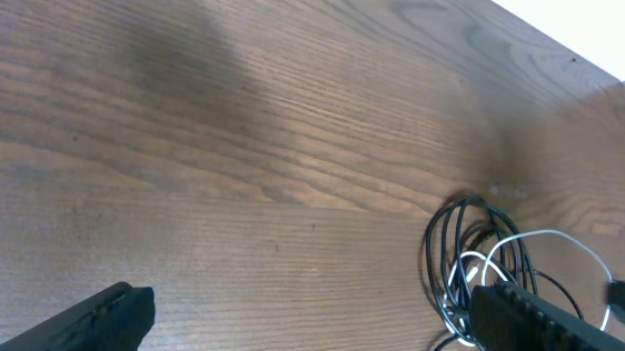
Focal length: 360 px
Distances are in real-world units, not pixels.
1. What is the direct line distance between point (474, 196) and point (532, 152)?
Looks like 18 centimetres.
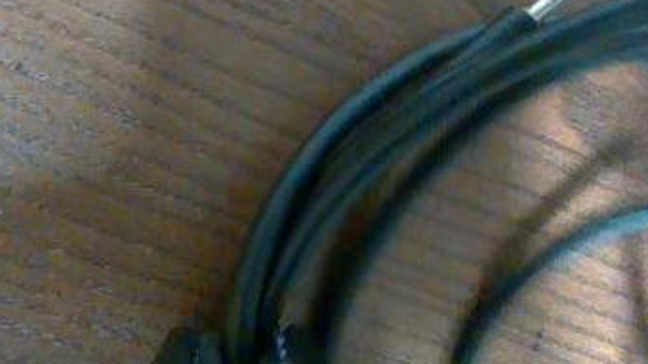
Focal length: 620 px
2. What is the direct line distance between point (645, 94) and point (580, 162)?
Looks like 2 centimetres.
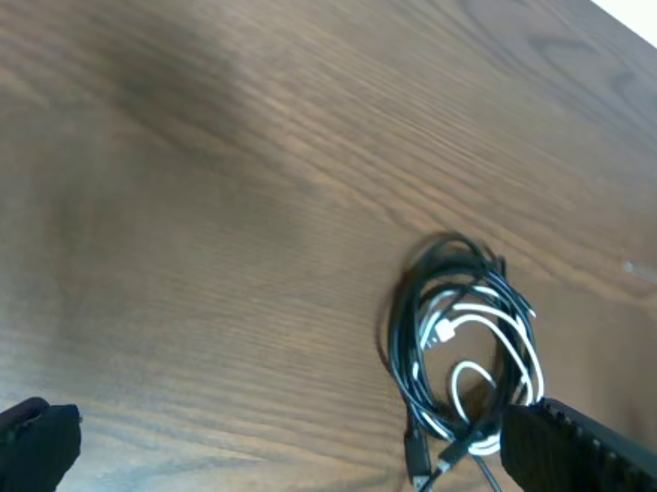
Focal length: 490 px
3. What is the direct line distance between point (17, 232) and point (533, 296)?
Looks like 41 centimetres.
